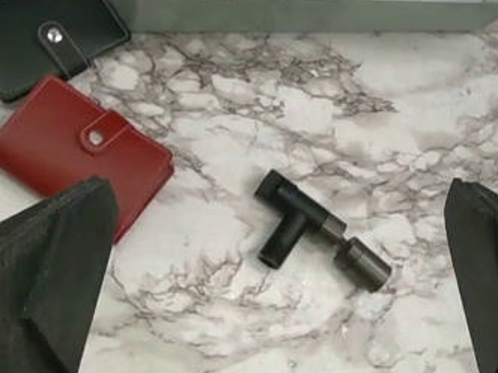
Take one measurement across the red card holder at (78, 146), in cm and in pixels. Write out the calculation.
Real size ≈ 10.6 cm
Edge pixels: (16, 112), (149, 202)
Apparent size = √((149 − 16)² + (202 − 112)²) = 161 px
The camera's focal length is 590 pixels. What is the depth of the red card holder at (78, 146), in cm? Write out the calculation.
Distance from the camera = focal length × real size / apparent size = 590 × 10.6 / 161 = 38.8 cm
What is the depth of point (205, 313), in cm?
42.4
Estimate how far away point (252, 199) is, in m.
0.471
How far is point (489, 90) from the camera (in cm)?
64.3
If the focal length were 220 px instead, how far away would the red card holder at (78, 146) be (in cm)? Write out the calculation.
Distance from the camera = focal length × real size / apparent size = 220 × 10.6 / 161 = 14.5 cm
